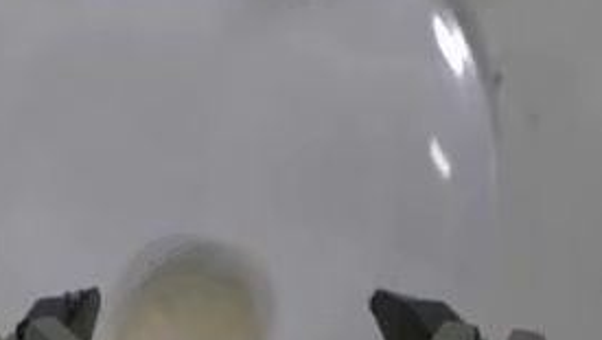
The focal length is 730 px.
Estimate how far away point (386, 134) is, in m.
0.397
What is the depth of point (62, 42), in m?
0.358
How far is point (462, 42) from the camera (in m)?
0.398
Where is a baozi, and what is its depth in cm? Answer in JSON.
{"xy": [195, 310], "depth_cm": 38.1}
